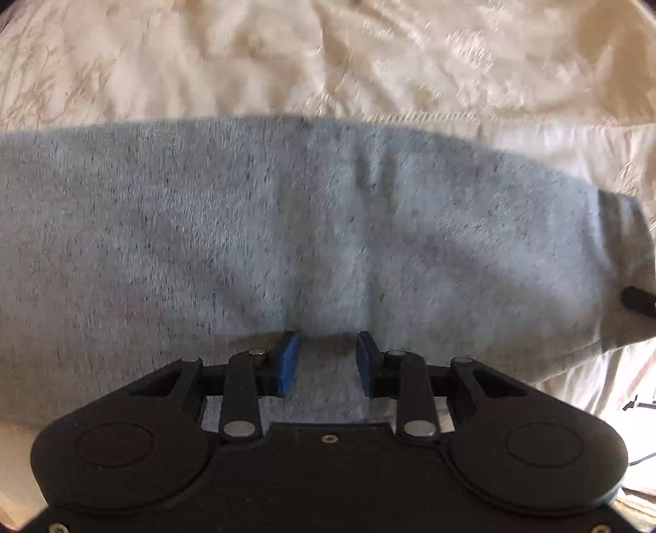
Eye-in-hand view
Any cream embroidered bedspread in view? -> Yes
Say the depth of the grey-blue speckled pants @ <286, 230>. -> 5.9 inches
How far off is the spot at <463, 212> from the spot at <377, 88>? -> 3.5 inches
